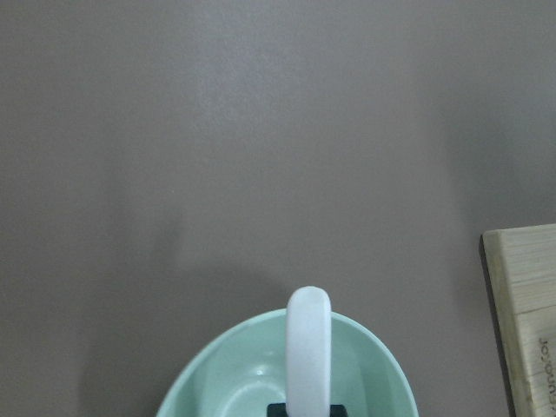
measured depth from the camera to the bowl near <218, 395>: 207 mm
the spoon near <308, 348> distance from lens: 138 mm
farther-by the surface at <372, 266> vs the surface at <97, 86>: 49 mm
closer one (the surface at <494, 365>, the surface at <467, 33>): the surface at <494, 365>
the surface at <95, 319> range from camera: 208 mm
